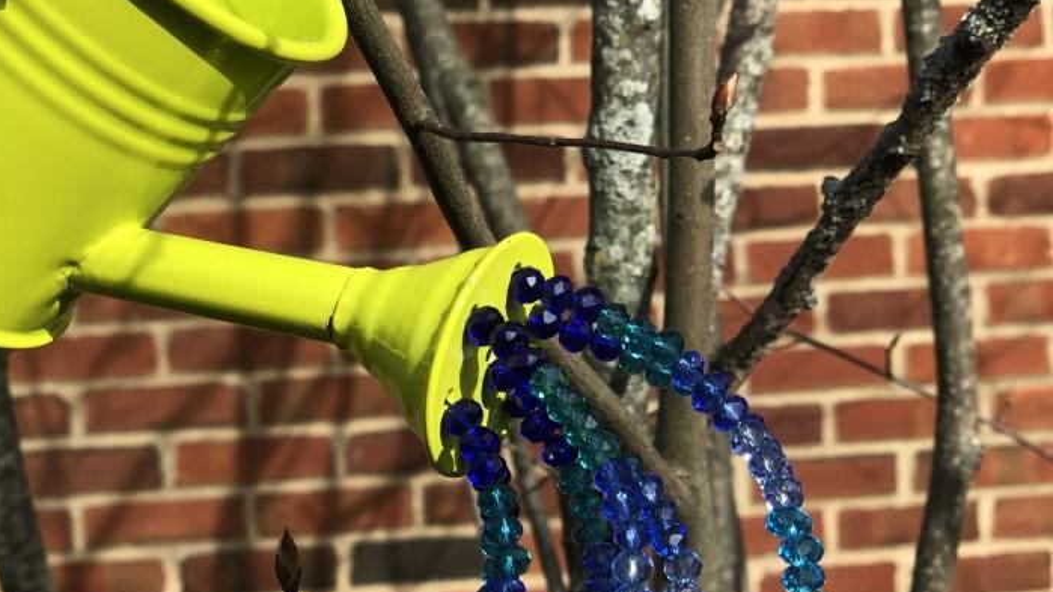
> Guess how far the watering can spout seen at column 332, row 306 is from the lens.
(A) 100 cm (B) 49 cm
B
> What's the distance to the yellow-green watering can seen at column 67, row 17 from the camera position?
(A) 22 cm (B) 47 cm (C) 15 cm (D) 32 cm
B
